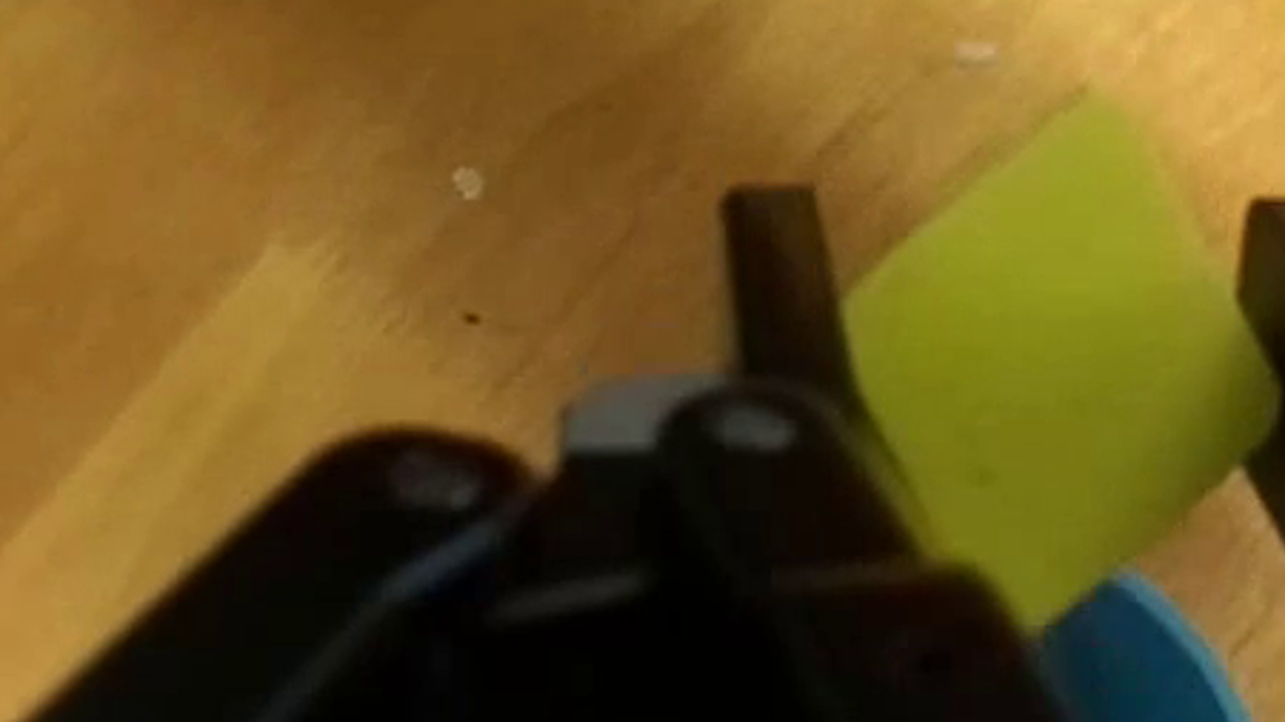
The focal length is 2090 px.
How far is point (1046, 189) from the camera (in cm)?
17.0
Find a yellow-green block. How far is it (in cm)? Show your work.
Location: (1066, 378)
Opposite edges: (934, 217), (1175, 518)
Span in the image = √((1175 − 934)² + (518 − 217)²) = 386 px
Real span ≈ 3.0 cm
Distance from the camera = focal length × real span / span in the image = 2090 × 3.0 / 386 = 16.2 cm
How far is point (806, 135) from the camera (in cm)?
32.5
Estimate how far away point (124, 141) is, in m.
0.332
